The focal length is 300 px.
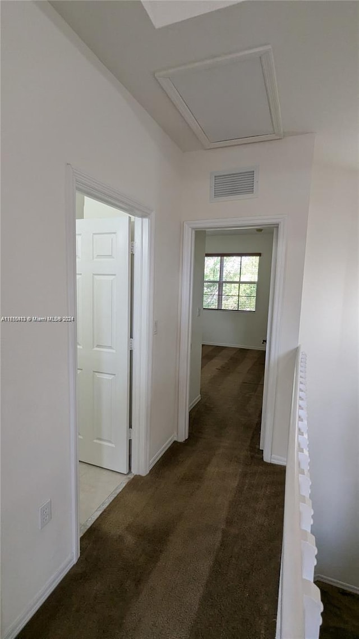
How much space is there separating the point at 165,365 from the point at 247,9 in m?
2.30

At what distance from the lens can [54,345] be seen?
4.72ft

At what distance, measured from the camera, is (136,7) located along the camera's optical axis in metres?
1.29

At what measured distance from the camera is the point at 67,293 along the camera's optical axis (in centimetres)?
148

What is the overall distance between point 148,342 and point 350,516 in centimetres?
348

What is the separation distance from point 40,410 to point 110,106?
168 cm

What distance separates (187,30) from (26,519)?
2.34 metres

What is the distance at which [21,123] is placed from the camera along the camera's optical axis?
46.4 inches

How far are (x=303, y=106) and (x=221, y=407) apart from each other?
318 cm

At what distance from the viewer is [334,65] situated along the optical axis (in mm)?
1598

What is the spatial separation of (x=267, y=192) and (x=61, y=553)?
2.81m

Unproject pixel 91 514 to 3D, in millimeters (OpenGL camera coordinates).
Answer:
(-605, -1332, -2074)

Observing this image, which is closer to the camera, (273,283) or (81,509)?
(81,509)

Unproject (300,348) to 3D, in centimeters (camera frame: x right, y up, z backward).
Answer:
(100, -24, -249)

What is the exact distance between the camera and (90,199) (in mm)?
2604

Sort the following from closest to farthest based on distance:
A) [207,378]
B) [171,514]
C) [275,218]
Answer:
[171,514] → [275,218] → [207,378]

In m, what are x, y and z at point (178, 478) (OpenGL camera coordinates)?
(-0.01, -1.29, -2.46)

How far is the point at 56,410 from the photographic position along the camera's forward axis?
150cm

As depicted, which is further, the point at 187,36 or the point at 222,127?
the point at 222,127

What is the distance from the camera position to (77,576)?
1.62 meters

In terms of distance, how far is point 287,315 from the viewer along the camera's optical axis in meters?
2.56

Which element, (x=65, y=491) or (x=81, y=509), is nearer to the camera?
(x=65, y=491)

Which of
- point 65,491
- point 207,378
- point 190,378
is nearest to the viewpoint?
point 65,491
